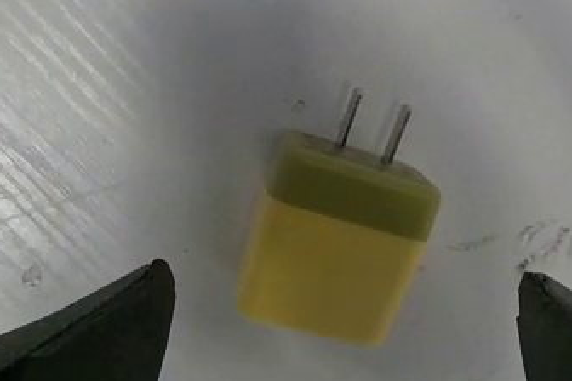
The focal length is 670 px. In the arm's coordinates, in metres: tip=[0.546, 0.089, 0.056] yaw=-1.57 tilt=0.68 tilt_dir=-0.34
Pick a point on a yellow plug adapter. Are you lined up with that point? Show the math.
Yellow plug adapter: pixel (336, 238)
Going straight down, the gripper lands at: (335, 270)
Error right in the image ≈ 0.001 m
Error up in the image ≈ 0.008 m
Image right, in the arm's axes = (cos(yaw), sin(yaw)) = (cos(-1.57), sin(-1.57)) = (0.001, -1.000)
Image up, in the arm's axes = (-sin(yaw), cos(yaw)) = (1.000, 0.001)
Move = error right * image right + error up * image up = 0.001 * (0.001, -1.000) + 0.008 * (1.000, 0.001) = (0.008, -0.001) m
New position = tip + move = (0.546, 0.089) + (0.008, -0.001) = (0.554, 0.088) m
Distance to move = sqrt(0.008^2 + (-0.001)^2) = 0.008 m
Lined up (within 0.02 m)? 0.008 < 0.02, so yes
